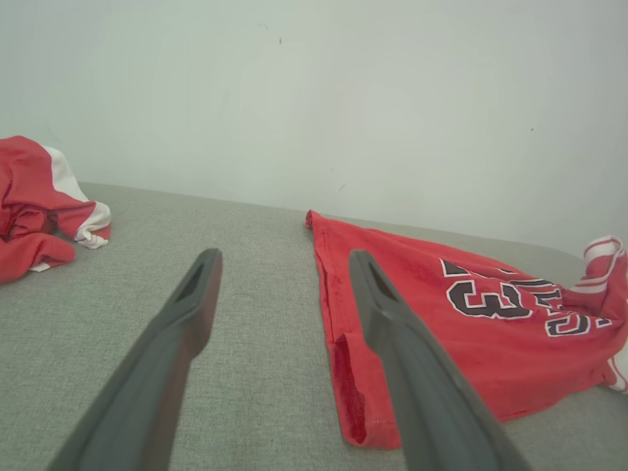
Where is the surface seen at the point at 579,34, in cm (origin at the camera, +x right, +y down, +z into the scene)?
(52.1, -39.6, 66.4)

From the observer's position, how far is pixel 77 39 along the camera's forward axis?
0.489 metres

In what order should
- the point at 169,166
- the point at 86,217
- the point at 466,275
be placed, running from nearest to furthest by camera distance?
the point at 86,217 → the point at 466,275 → the point at 169,166

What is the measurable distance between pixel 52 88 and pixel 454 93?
0.769 meters

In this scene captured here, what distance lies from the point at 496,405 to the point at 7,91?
836 millimetres

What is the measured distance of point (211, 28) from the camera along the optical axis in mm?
529

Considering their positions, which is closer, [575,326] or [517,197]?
[575,326]

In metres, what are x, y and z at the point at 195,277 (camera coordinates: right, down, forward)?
(-0.035, 0.012, 0.089)

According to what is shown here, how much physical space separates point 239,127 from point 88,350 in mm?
506

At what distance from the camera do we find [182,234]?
342mm

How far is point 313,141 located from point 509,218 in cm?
53.4

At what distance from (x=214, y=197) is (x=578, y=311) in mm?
604

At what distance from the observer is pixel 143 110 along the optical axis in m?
0.559

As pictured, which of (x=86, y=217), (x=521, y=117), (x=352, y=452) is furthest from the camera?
(x=521, y=117)

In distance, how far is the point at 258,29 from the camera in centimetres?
54.6

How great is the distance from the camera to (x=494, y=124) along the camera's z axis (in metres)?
0.711

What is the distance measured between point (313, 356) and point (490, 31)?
0.696m

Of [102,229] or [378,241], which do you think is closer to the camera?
[102,229]

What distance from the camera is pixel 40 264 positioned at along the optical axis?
241mm

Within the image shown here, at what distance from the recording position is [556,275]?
20.24 inches

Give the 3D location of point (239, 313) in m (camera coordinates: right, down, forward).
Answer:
(-0.064, 0.066, 0.260)

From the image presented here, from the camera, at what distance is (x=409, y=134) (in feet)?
2.242

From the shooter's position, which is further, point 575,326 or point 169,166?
point 169,166
